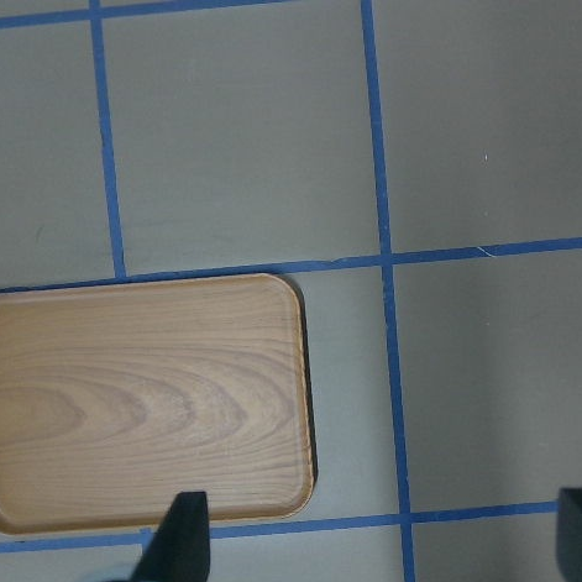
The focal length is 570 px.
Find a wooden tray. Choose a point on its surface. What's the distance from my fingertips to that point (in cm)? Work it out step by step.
Where the fingertips would meet: pixel (379, 504), depth: about 16.0 cm
Wooden tray: pixel (124, 396), depth: about 52.9 cm
Forward = object depth - fingertip depth = 52.9 - 16.0 = 36.9 cm
Right of the fingertips: about -20.7 cm
Down from the fingertips: about 3.2 cm
Straight-line distance = sqrt(forward^2 + right^2 + down^2) = sqrt(36.9^2 + (-20.7)^2 + 3.2^2) = 42.4 cm
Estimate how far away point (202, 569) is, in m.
0.142
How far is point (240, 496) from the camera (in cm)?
53.2
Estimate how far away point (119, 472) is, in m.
0.533
